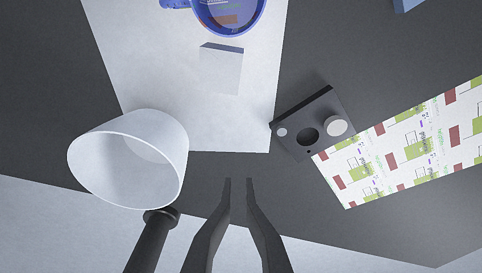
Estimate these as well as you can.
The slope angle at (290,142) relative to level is 0 deg.
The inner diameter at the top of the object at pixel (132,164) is 0.151 m.
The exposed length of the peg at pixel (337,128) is 0.014 m.
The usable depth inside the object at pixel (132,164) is 0.098 m.
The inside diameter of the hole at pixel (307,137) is 0.039 m.
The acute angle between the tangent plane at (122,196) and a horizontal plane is 84 deg.
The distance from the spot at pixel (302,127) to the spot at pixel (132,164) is 0.328 m.
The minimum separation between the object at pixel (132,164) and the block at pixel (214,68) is 0.084 m.
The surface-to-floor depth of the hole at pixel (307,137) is 0.017 m.
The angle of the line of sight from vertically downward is 33 deg.
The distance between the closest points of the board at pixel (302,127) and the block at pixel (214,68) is 0.087 m.
